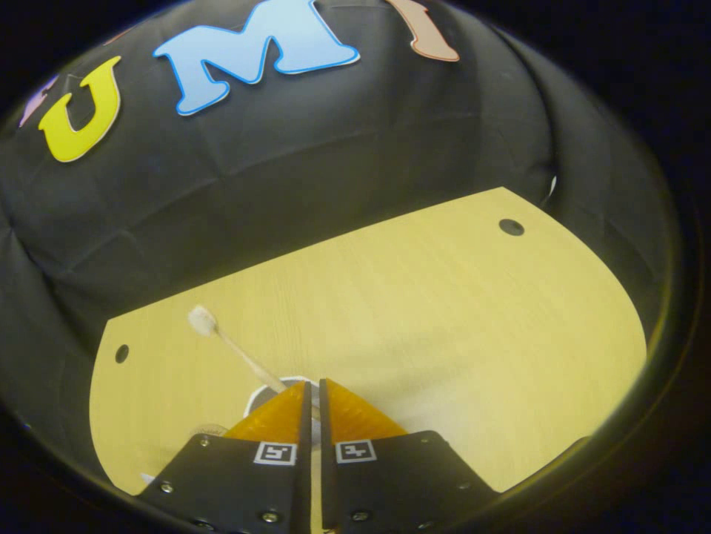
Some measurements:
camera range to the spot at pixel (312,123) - 364 mm
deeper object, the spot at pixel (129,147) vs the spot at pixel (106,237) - the spot at pixel (106,237)
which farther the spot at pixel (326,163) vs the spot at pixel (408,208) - the spot at pixel (408,208)
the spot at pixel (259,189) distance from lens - 422 mm
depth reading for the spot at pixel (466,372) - 222 mm
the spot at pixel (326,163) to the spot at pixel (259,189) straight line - 139 mm
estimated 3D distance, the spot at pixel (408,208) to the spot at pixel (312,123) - 287 mm
